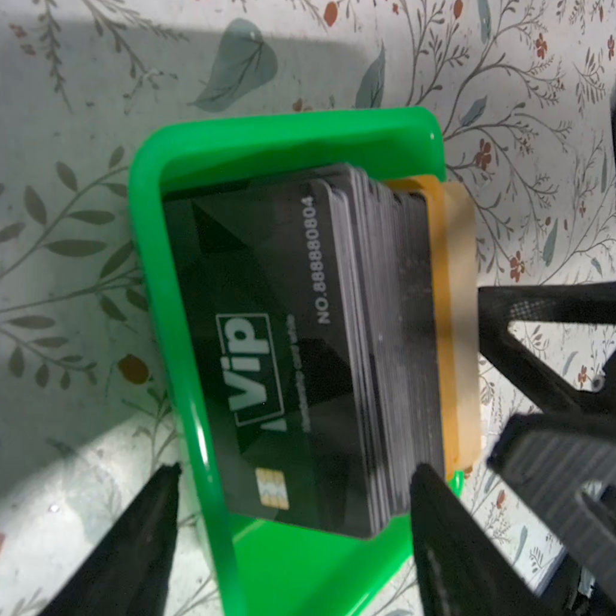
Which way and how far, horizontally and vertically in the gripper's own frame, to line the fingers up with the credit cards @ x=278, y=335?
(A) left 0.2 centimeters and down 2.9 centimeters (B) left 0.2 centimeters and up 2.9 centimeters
B
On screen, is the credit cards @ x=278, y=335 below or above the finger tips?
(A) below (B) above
B
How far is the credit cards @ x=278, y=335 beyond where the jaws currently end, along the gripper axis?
1.8 centimeters
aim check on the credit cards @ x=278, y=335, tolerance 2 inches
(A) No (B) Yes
B
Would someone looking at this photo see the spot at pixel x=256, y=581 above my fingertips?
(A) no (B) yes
A
